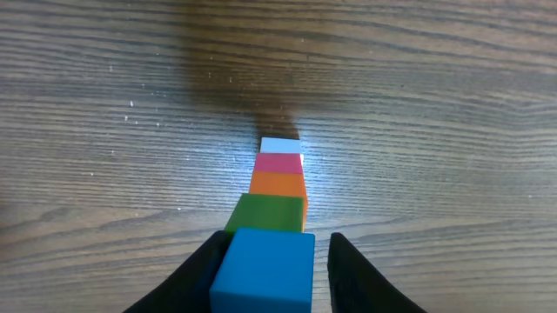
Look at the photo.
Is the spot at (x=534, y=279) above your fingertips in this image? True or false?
False.
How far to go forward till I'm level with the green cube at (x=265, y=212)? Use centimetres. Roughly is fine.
Approx. 1 cm.
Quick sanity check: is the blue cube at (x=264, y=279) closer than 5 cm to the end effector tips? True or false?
true
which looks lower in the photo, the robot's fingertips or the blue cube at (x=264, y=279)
The blue cube at (x=264, y=279).
